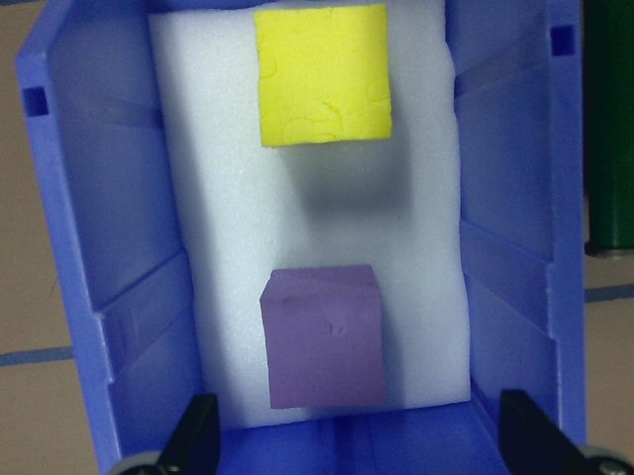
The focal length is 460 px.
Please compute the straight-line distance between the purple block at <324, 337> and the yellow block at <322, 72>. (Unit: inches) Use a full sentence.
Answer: The distance separating the purple block at <324, 337> and the yellow block at <322, 72> is roughly 4.9in.
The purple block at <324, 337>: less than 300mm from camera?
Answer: Yes
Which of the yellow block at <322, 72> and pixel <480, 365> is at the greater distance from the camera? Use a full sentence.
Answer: Between the yellow block at <322, 72> and pixel <480, 365>, the object deeper in the scene is pixel <480, 365>.
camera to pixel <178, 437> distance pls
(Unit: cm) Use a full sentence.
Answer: From the viewpoint of this photo, pixel <178, 437> is 11.6cm away.
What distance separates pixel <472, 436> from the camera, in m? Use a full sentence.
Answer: Pixel <472, 436> appears at a camera distance of 0.271m.
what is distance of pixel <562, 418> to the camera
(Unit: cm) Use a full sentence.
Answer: From where the picture was taken, pixel <562, 418> is about 18.3cm away.
